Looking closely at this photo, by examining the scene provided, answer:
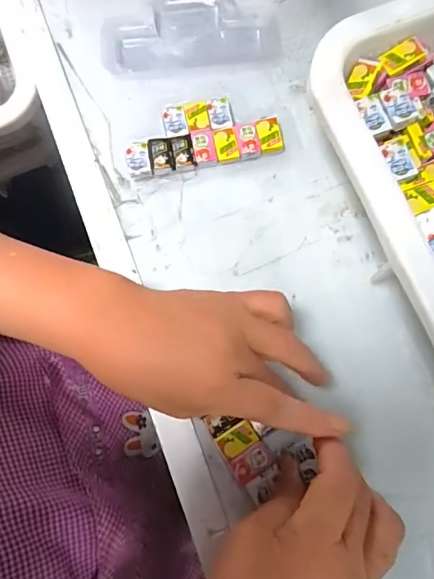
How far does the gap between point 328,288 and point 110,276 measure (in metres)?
0.151

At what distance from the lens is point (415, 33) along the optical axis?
28.6 centimetres

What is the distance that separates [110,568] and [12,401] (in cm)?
13.0

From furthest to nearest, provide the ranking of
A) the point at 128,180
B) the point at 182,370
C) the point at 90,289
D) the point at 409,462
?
1. the point at 128,180
2. the point at 409,462
3. the point at 90,289
4. the point at 182,370

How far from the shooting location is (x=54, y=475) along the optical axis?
0.979ft

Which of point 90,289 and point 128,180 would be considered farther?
point 128,180

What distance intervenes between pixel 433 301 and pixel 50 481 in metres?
0.263

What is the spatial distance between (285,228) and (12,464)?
24.6 cm

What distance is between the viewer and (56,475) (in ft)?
0.981

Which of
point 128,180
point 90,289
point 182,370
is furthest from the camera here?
point 128,180

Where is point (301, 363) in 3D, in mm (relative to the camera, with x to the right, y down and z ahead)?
(50, 43, 261)

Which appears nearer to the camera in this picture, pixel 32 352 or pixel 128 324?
pixel 128 324

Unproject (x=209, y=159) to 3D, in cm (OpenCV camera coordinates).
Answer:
(-0.5, -9.8, 33.4)

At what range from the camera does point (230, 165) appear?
340mm

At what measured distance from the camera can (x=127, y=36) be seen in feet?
1.177

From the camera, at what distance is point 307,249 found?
323 millimetres

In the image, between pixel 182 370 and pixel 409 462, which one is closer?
pixel 182 370

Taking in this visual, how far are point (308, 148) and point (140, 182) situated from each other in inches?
5.10

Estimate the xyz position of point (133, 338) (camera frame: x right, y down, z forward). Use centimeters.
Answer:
(-4.4, 2.5, 23.5)

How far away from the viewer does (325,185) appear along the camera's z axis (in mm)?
331

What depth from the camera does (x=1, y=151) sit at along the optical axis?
0.540 metres

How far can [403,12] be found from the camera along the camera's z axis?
275 mm

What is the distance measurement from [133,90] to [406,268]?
9.71 inches
